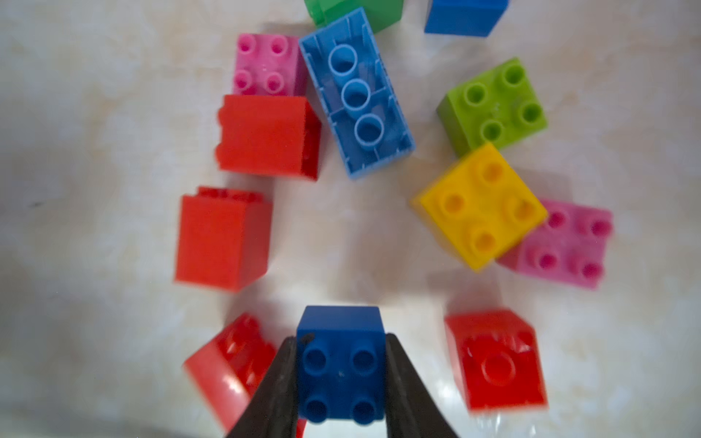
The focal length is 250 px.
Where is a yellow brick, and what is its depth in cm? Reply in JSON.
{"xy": [480, 204], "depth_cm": 8.9}
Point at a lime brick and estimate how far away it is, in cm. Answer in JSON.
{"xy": [490, 110], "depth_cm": 10.6}
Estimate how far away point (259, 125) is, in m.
0.107
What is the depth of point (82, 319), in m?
0.158
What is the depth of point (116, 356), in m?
0.156
